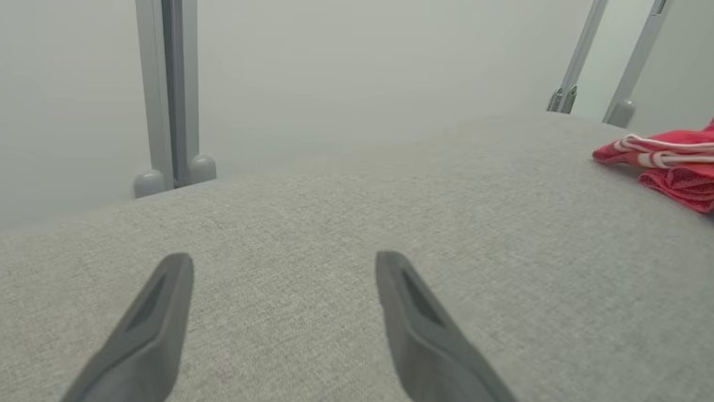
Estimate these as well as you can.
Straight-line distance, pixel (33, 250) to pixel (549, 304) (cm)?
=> Measured point to point, pixel (33, 250) and pixel (549, 304) are 24.1 cm apart.
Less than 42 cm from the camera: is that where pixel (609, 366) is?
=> Yes
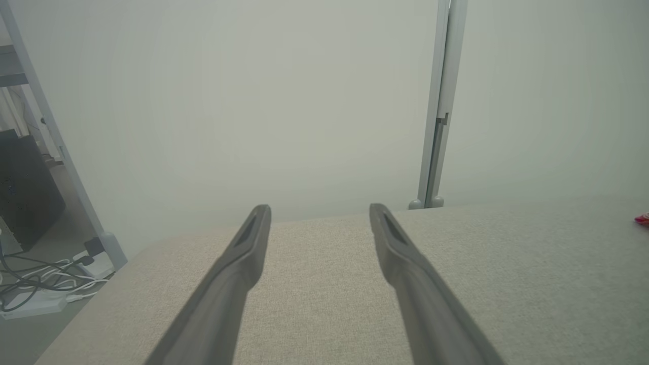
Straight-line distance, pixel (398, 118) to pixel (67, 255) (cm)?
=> Measured point to point, pixel (398, 118) and pixel (67, 255) are 149.6 cm apart.
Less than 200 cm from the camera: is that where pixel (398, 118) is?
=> Yes
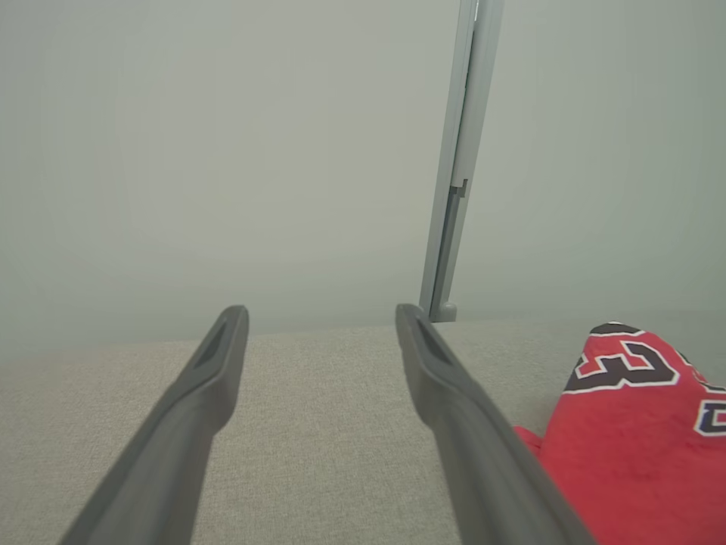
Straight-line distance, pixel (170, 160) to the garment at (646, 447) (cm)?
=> Measured point to point, pixel (170, 160) and the garment at (646, 447) are 65.3 cm apart.
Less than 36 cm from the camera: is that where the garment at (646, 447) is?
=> Yes
